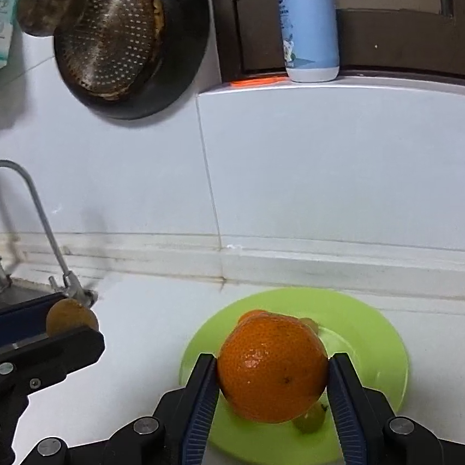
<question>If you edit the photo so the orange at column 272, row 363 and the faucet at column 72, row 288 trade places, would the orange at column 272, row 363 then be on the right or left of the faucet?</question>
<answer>left</answer>
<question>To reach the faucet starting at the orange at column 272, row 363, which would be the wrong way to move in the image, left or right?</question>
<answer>right</answer>
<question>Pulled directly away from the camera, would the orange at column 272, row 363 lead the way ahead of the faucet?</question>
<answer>no</answer>
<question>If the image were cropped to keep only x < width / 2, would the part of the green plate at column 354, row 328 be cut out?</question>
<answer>yes</answer>
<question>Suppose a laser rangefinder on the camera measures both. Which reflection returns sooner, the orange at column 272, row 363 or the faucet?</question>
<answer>the orange</answer>
